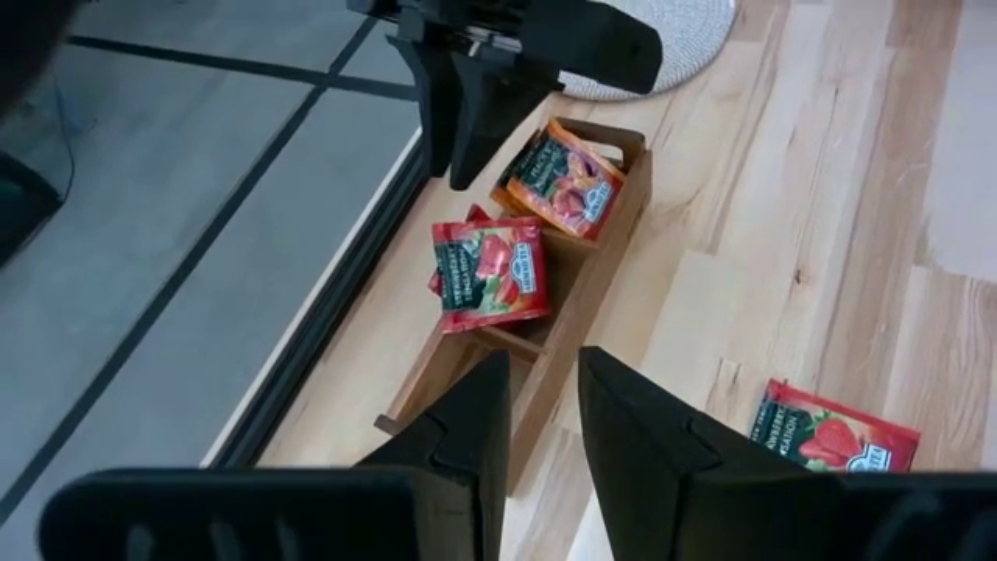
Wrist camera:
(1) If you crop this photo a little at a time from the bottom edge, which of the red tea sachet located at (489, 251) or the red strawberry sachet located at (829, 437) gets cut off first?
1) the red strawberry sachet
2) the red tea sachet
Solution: 1)
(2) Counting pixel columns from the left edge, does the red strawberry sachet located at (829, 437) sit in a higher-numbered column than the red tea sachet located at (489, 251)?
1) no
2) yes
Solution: 2)
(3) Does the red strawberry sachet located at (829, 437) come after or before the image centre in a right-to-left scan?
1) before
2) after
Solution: 1)
